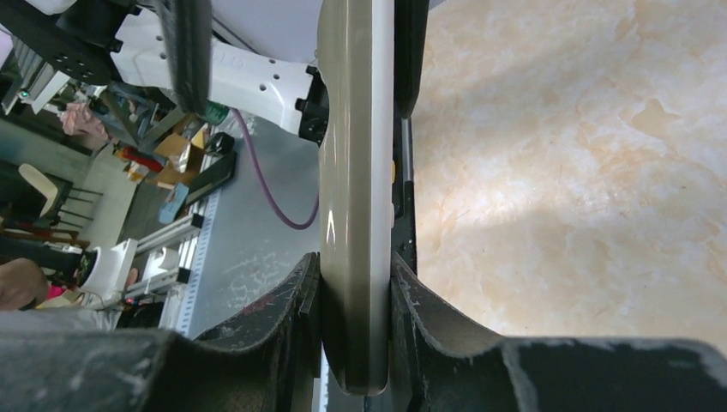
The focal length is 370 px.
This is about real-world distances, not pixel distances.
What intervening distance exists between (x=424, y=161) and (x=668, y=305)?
0.280 m

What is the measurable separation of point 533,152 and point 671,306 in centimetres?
17.9

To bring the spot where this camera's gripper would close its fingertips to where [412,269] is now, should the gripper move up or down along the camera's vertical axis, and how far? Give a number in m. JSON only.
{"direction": "down", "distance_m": 0.048}

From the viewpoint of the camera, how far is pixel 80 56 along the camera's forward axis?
13.89 inches

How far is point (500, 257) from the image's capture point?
14.17 inches

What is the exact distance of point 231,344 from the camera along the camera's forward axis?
0.206 ft

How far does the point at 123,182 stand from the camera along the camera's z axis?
416.5cm

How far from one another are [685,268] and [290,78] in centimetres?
38.8

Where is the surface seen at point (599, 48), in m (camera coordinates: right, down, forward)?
(0.242, -0.164, 0.375)

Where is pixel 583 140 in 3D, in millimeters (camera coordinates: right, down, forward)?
(210, -65, 351)

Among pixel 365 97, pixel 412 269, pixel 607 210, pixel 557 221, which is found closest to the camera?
pixel 365 97

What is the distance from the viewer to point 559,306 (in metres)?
0.311

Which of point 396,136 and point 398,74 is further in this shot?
point 396,136

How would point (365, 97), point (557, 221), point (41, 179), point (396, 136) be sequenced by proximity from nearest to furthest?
point (365, 97), point (557, 221), point (396, 136), point (41, 179)

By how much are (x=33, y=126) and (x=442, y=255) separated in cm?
486.4

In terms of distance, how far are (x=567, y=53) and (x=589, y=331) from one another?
287 millimetres

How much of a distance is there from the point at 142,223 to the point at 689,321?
411.2 centimetres

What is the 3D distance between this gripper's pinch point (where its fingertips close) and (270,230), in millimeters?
493

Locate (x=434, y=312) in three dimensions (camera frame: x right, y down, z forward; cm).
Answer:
(1.6, 2.4, 8.7)

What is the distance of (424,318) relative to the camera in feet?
0.270

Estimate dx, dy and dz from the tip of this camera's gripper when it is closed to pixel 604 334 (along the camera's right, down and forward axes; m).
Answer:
(0.191, 0.077, 0.135)

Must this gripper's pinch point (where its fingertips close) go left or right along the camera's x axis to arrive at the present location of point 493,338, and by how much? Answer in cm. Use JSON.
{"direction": "right", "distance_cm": 2.8}

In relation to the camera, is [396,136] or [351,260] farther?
[396,136]

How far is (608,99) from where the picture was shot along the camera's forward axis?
350mm

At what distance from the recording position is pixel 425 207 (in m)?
0.440

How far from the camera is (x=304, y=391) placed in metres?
0.090
